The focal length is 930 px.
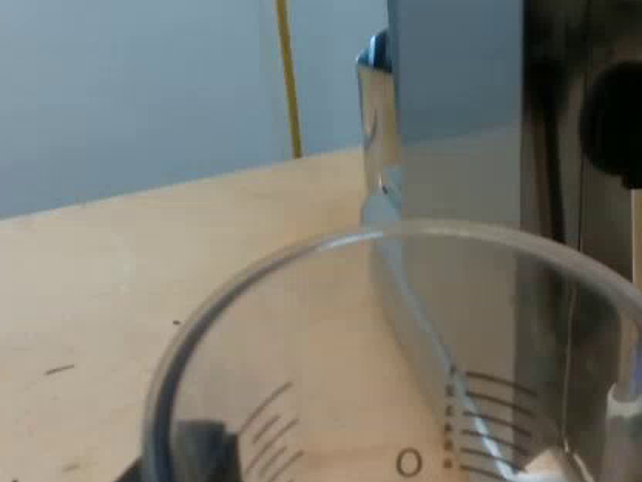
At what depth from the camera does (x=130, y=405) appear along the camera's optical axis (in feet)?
1.346

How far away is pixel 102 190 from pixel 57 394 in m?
0.647

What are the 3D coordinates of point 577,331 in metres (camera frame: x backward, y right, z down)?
(-0.100, 0.028, 0.010)

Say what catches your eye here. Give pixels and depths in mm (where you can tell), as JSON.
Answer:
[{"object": "black knob", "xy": [639, 121], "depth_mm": 221}, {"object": "clear measuring glass", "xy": [429, 428]}]

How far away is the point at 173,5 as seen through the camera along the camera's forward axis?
95.6 cm

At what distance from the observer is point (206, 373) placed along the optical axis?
9.8 cm

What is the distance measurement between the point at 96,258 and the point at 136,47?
51.2 centimetres

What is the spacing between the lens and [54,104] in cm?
97.9

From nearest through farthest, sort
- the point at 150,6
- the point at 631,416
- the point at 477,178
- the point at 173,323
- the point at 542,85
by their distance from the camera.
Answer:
the point at 631,416, the point at 542,85, the point at 477,178, the point at 173,323, the point at 150,6

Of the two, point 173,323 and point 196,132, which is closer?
point 173,323

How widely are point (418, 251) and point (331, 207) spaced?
1.377 feet

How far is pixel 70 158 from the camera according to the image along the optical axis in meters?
1.015

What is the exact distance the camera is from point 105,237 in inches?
20.49

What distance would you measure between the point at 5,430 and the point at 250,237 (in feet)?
0.528

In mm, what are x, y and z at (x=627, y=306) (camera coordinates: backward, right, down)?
(-93, 31, 7)

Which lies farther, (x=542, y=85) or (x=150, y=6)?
(x=150, y=6)

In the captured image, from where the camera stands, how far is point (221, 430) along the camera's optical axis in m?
0.102

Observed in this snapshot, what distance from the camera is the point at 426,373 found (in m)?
0.114
